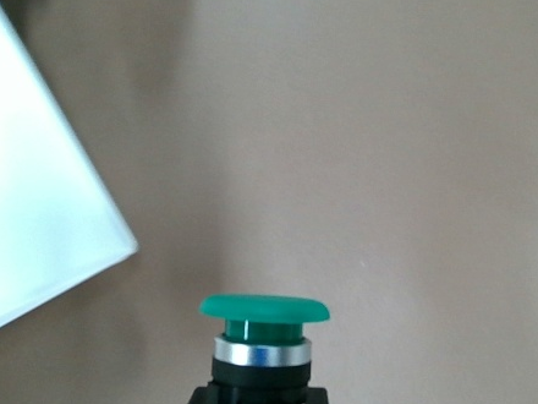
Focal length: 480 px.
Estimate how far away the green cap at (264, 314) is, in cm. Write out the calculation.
Actual span ≈ 1.4 cm
Endpoints: (264, 295), (264, 344)
Apparent span = 344 - 295 = 49 px
Distance = focal length * actual span / apparent span = 480 * 1.4 / 49 = 13.7 cm
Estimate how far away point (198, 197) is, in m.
0.35
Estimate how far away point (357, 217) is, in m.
0.37
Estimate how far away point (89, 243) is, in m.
0.33
